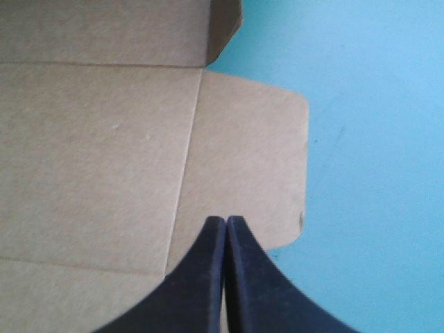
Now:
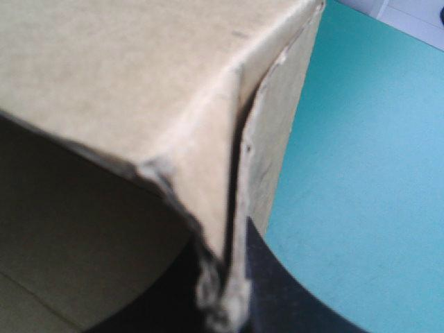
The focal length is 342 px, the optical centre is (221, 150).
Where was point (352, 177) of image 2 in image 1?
[249, 31]
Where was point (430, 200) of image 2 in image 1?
[297, 36]
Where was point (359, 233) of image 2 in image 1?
[257, 59]
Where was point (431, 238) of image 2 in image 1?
[299, 55]
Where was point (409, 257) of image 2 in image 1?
[287, 66]
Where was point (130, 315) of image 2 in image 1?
on the gripper
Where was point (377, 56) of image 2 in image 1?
out of view
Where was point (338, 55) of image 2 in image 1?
out of view
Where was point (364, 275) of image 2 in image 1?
[263, 79]
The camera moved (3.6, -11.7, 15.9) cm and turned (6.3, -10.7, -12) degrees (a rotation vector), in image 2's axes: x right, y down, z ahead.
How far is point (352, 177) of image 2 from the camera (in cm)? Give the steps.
In image 1: (249, 31)
Lens distortion: small
Without the rotation = (249, 31) rotated by (-6.3, 10.7, 12) degrees = (334, 83)
Parallax in y = 83 - 177 = -94 px
Pixels from centre = 83 - 150 = -67 px
Depth = (focal length · move down - pixels from centre · move ahead) / parallax = (342 · (-11.7) - (-67) · 15.9) / (-94) = (-4001.4 - (-1065.3)) / (-94) = -2936.1 / (-94) = 31.2 cm
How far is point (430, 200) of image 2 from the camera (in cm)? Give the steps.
In image 1: (297, 36)
Lens distortion: small
Without the rotation = (297, 36) rotated by (-6.3, 10.7, 12) degrees = (384, 96)
Parallax in y = 96 - 200 = -104 px
Pixels from centre = 96 - 150 = -54 px
Depth = (focal length · move down - pixels from centre · move ahead) / parallax = (342 · (-11.7) - (-54) · 15.9) / (-104) = (-4001.4 - (-858.6)) / (-104) = -3142.8 / (-104) = 30.2 cm
